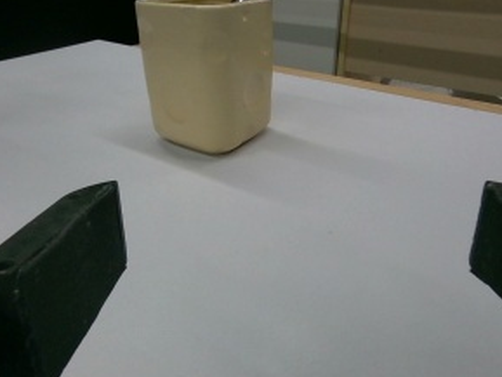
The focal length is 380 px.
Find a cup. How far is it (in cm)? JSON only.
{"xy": [205, 68], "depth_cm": 25.6}
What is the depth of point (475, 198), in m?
0.248
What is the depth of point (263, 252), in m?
0.205
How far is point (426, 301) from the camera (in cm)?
17.6
